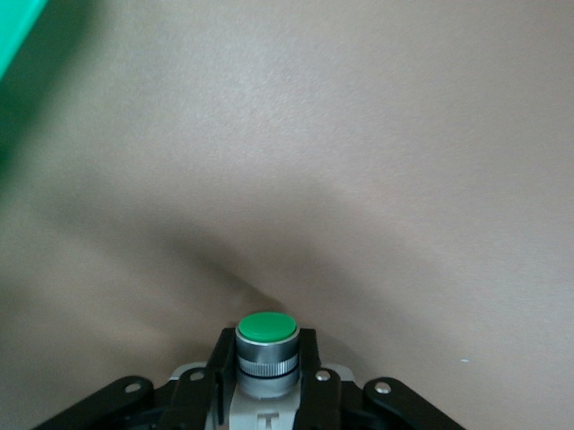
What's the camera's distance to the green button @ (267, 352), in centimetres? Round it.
14

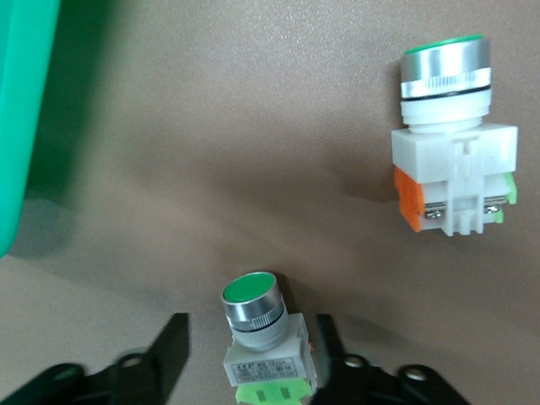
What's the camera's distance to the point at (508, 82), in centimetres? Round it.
12

